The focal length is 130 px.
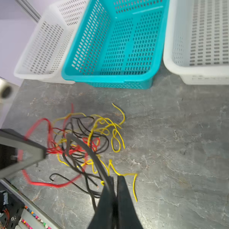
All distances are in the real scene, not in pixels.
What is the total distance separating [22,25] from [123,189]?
35.85 inches

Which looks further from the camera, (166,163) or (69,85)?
(69,85)

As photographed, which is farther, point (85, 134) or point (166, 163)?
point (85, 134)

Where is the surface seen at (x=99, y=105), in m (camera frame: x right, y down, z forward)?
(-0.047, -0.028, 0.396)

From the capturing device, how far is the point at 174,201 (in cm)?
25.1

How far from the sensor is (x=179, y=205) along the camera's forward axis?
0.805 ft

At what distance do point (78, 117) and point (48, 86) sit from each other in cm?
23.8

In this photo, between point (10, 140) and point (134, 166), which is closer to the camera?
point (10, 140)

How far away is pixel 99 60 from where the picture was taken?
44.1 centimetres

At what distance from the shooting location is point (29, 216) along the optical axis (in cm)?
38.2

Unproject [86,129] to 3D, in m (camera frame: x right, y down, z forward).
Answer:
(-0.085, 0.042, 0.387)

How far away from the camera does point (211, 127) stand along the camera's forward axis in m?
0.260

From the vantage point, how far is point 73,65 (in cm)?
37.1

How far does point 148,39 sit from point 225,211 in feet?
1.352

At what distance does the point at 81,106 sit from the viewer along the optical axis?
426mm

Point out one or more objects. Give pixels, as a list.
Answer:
- black cable (96, 158)

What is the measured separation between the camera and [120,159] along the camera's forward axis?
1.042ft

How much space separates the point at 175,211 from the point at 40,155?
0.837ft
